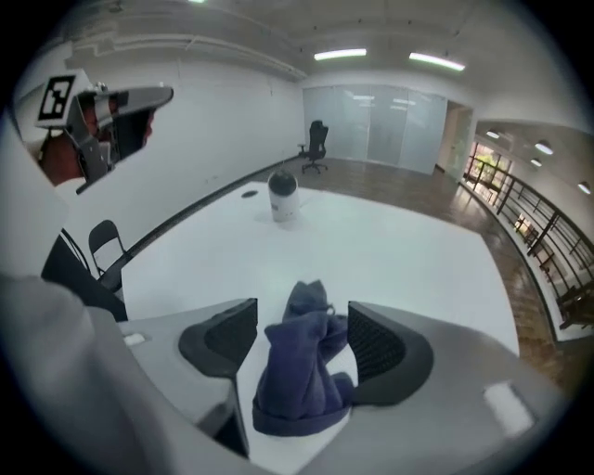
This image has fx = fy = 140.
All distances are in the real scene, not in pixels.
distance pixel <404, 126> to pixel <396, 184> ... 2.00 meters
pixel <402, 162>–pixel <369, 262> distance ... 4.48 meters
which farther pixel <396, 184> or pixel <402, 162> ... Pixel <402, 162>
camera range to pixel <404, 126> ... 2.59 meters
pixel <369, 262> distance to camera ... 0.22 meters
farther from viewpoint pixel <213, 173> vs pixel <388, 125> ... Pixel <388, 125>
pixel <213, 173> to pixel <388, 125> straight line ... 4.32 meters
